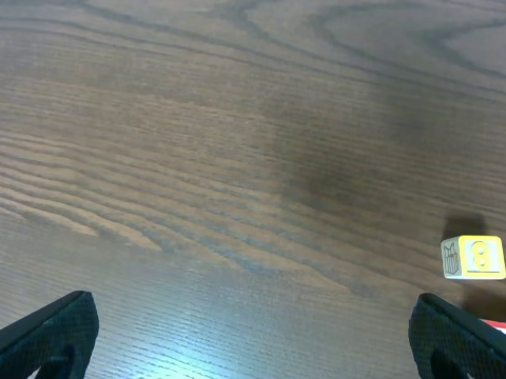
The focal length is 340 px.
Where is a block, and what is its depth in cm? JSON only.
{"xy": [473, 261], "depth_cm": 24.1}
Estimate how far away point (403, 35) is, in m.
0.33
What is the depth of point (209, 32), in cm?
35.1
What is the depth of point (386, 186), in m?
0.29
